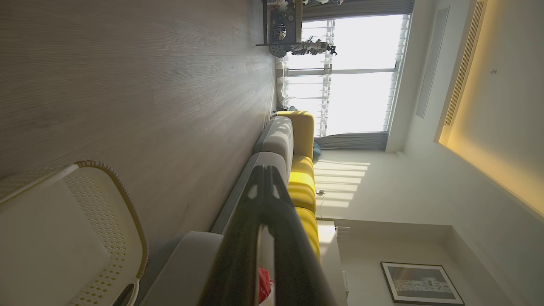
Looking at the point at [367, 148] and the point at [443, 208], the one further back is the point at [367, 148].
When the point at [276, 15] and the point at [332, 79] are compared by camera distance, the farther is the point at [332, 79].
The camera is separated from the point at [385, 124] by 13 ft.
